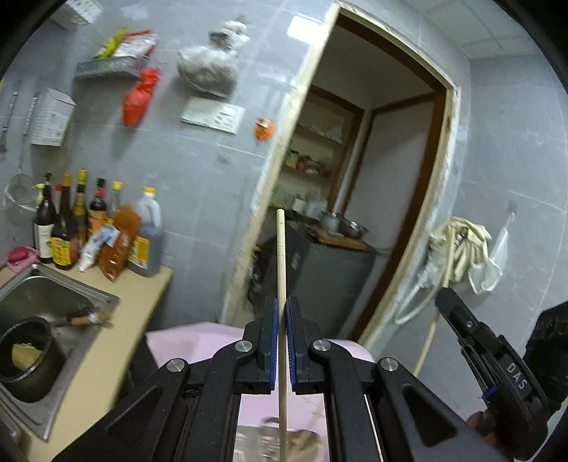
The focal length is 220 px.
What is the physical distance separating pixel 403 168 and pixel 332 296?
3.190ft

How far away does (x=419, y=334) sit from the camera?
83.1cm

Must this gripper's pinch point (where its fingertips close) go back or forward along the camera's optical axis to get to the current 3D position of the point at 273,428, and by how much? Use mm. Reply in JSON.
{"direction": "forward", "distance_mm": 62}

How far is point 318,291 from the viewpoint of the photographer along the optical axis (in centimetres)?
127.3

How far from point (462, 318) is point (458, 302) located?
0.045 feet

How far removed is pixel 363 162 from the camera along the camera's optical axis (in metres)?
1.745

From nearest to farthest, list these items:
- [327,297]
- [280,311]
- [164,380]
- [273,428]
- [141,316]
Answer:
[164,380] → [280,311] → [273,428] → [141,316] → [327,297]

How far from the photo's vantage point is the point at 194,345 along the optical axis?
384 mm

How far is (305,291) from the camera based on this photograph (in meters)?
1.250

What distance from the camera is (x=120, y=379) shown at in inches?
9.95

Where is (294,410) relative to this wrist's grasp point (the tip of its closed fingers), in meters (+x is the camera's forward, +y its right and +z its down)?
(0.212, 0.027, 0.283)

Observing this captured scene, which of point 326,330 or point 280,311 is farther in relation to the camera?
point 326,330

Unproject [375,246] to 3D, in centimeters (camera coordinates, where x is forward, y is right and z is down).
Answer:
(138.4, 64.1, -0.8)

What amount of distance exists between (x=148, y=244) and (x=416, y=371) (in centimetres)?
64.0

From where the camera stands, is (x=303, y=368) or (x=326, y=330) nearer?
(x=303, y=368)

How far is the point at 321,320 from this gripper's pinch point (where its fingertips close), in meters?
1.358

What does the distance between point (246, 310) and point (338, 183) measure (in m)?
1.435

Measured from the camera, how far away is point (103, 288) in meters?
0.433

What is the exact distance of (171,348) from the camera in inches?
15.54

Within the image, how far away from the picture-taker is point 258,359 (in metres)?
0.075

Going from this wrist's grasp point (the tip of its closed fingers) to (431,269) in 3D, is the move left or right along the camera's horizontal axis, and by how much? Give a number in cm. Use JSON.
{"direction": "right", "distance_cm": 62.1}

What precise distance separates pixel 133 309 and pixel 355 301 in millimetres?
1318

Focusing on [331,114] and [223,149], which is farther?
[331,114]

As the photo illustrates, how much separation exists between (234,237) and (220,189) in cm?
16.2

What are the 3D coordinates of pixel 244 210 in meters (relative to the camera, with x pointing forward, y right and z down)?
(0.671, -0.112, -0.117)

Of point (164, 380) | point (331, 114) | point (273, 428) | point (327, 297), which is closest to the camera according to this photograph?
point (164, 380)

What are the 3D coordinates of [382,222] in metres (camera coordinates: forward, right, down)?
(1.368, 0.693, -0.172)
